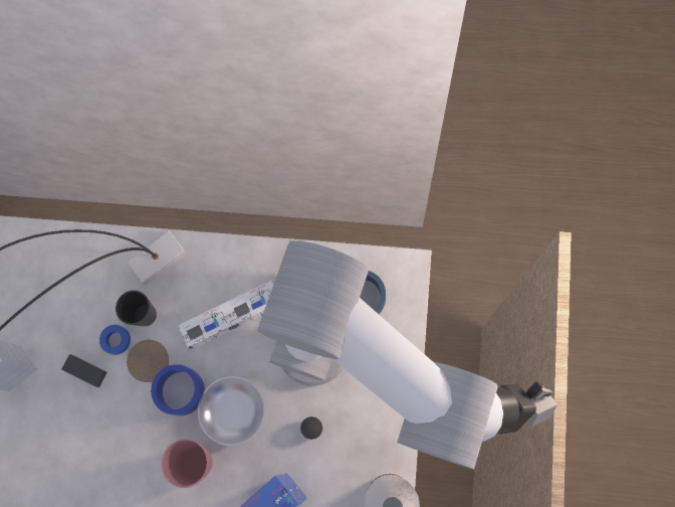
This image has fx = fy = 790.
what is distance of the bowl at pixel (231, 410) to the camera
I need it in meters.
1.54
Nearer to camera: the point at (133, 308), or the point at (309, 324)?
point at (309, 324)
From this vantage point, how far off is the cup at pixel (186, 463) in meters?
1.52
Depth reading at the point at (423, 79) in meters?
1.59
Depth of the point at (171, 321) from the viewer in meters?
1.59
How far is the point at (219, 332) from where the picture was taken in meters?
1.55
does the camera sit more than 3 metres from the point at (77, 364)
Yes or no?
No.
